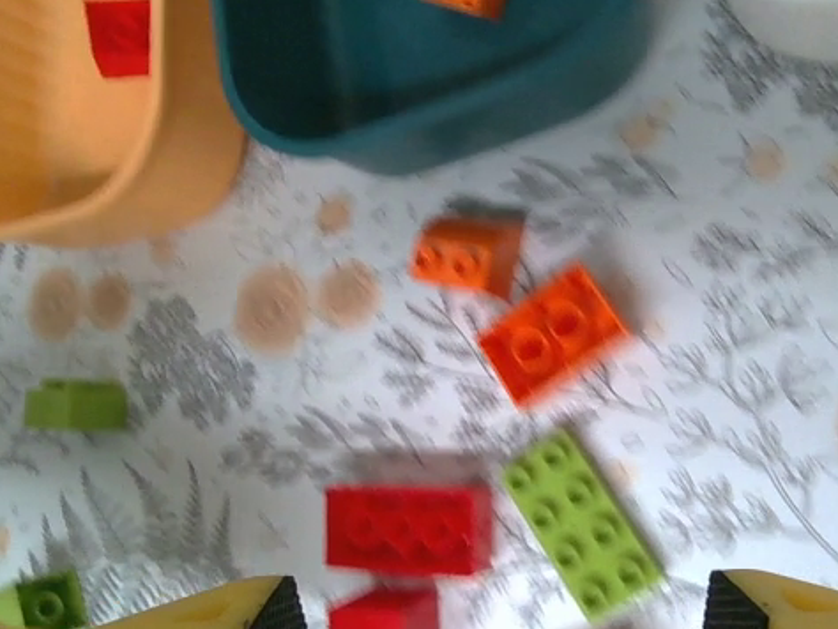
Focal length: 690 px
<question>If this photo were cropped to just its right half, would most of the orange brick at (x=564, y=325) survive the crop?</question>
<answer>Yes</answer>
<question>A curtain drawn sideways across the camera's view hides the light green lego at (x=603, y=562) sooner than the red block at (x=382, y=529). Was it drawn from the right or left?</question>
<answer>Right</answer>
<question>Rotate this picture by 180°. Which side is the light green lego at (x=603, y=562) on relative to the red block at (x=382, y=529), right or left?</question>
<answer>Left</answer>
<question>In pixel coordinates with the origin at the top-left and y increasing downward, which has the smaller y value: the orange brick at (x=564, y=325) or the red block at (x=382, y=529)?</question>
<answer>The orange brick</answer>
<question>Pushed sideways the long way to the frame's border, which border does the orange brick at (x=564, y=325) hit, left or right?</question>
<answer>Left</answer>
